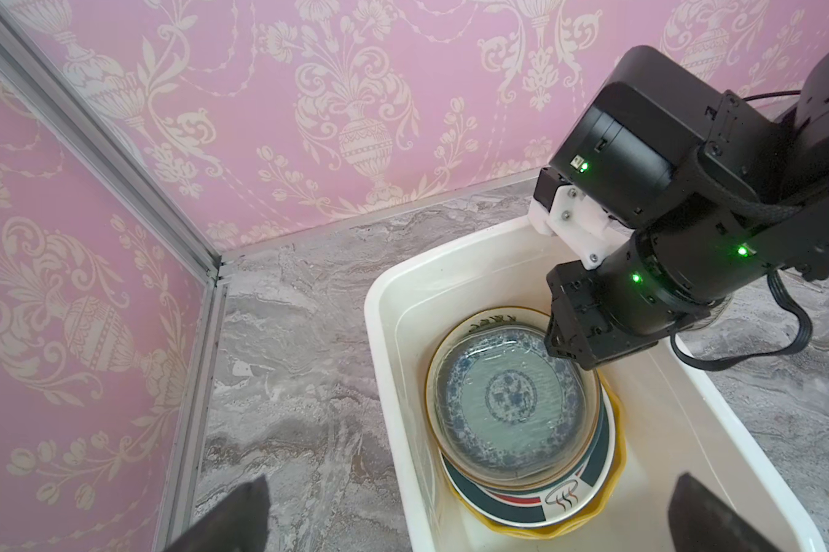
how far the stacked plates at (511, 400) from gripper fingers
Tell me briefly.
Approximately 35.4 centimetres.
